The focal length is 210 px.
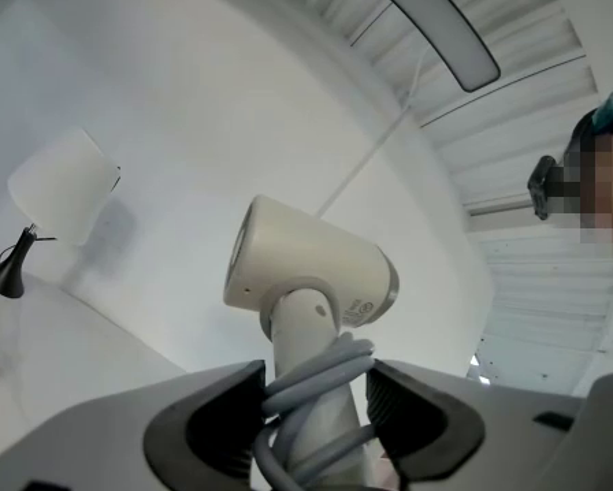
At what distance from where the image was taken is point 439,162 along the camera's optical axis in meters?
1.297

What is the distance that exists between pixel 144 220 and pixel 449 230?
1.639 m

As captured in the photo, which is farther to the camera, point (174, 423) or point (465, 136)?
point (465, 136)

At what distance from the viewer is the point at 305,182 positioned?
82.4 cm

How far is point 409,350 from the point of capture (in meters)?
0.980

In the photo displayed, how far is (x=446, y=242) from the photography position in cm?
121.1

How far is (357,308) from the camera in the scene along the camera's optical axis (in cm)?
11.9

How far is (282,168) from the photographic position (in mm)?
789

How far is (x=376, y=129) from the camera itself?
1045mm

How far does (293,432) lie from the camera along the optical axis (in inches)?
2.47

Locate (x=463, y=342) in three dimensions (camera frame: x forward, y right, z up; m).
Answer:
(1.248, 1.209, -0.737)

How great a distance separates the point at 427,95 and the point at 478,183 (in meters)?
0.729

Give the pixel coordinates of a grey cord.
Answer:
(315, 394)

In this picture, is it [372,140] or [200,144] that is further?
[372,140]

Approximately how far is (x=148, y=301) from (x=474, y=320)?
82.06 inches

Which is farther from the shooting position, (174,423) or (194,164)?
(194,164)

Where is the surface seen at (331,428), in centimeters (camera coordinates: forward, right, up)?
(6.4, 0.9, -7.3)
